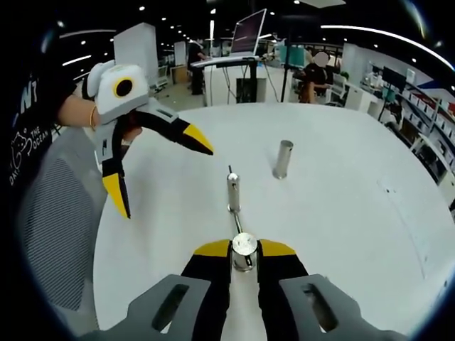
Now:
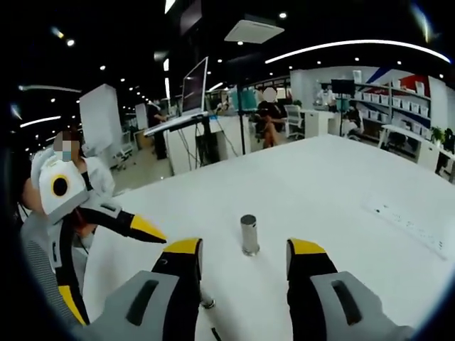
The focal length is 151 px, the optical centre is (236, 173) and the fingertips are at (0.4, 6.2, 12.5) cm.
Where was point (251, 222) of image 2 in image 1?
[289, 145]
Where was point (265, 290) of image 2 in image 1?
[285, 210]
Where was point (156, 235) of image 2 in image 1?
[205, 145]
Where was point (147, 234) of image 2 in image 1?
[197, 141]
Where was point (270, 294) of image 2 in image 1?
[290, 215]
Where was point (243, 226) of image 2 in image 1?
[281, 148]
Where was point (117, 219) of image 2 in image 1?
[172, 124]
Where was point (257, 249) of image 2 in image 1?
[284, 174]
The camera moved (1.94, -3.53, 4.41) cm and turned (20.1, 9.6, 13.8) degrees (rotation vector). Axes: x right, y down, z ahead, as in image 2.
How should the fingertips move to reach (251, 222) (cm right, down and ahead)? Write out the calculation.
In image 1: (289, 145)
Lens distortion: too large to triangulate
Depth ≈ 16.9 cm
Right of the camera ≈ 1.7 cm
Down from the camera ≈ 5.7 cm
From the fingertips = (right, down, depth) − fingertips = (1.7, 5.7, 16.9) − (0.4, 6.2, 12.5) = (1.3, -0.5, 4.4) cm
Is that point where the fingertips would close? no
